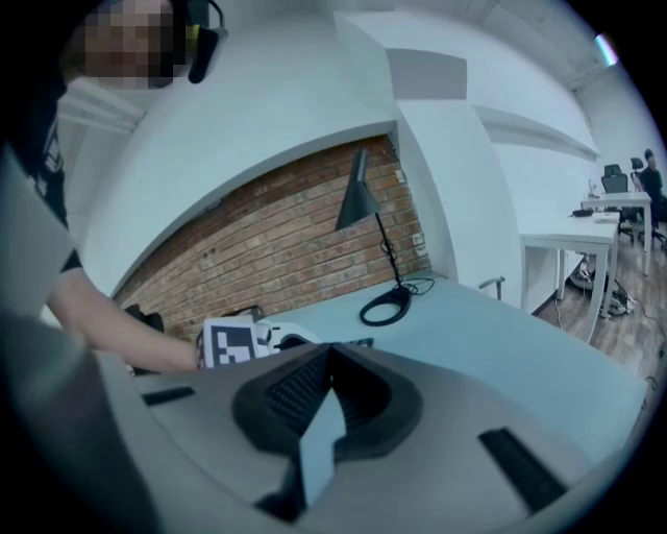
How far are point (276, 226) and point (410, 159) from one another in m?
0.652

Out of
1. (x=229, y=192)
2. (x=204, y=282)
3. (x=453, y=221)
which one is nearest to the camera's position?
(x=453, y=221)

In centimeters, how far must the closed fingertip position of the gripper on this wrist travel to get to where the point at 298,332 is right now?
15.4

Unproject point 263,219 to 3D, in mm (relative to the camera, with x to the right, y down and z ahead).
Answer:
(-341, -229, 688)

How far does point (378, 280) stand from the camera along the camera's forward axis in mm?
707

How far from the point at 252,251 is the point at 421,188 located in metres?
0.809

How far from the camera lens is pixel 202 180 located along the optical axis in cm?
53.6

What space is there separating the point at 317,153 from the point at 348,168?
0.533 ft

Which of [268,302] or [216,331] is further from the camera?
[268,302]

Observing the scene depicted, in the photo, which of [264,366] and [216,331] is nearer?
[264,366]

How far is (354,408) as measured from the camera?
72 millimetres

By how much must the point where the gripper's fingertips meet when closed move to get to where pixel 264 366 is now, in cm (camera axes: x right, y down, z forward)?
(-2.8, -0.4, -4.0)

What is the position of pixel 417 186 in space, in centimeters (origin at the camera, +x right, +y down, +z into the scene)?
(34.5, -34.2, 56.8)

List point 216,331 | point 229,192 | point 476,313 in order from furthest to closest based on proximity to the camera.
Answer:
point 229,192, point 476,313, point 216,331

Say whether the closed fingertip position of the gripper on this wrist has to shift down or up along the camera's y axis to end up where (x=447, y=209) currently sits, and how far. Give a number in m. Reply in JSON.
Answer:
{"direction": "up", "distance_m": 0.261}

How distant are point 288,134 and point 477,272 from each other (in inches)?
36.50

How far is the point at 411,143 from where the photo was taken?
0.472 meters

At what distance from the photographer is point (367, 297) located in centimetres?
60.0

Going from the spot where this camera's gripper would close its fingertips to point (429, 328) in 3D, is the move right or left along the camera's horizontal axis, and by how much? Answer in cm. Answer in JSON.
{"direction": "right", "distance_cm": 21.9}

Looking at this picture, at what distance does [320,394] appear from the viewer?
8.8cm

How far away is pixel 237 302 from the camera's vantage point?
764 mm

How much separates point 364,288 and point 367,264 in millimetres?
113

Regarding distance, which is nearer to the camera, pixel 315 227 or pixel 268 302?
pixel 315 227

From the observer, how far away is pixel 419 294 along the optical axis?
18.15 inches

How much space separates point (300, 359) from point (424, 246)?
751 mm

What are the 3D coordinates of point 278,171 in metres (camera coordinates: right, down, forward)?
(-0.264, -0.453, 0.646)

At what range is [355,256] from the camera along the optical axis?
0.695m
